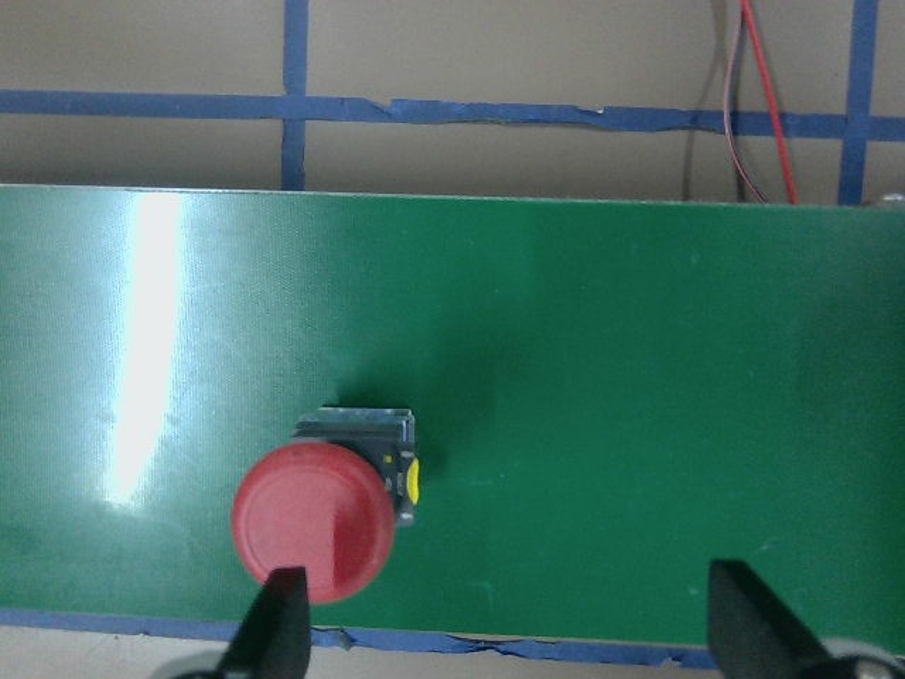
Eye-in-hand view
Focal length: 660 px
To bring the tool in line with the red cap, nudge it left.
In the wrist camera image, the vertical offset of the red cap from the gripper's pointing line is 0.016 m up.
